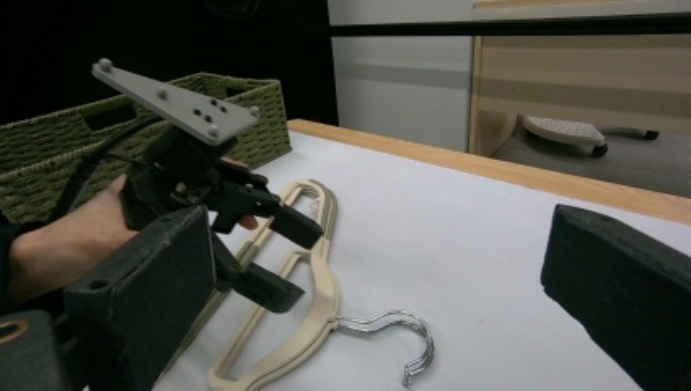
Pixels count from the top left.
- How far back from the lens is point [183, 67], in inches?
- Roughly 42.0 in
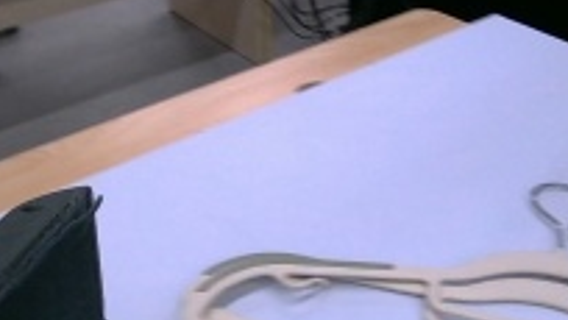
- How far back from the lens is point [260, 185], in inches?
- Roughly 17.8 in
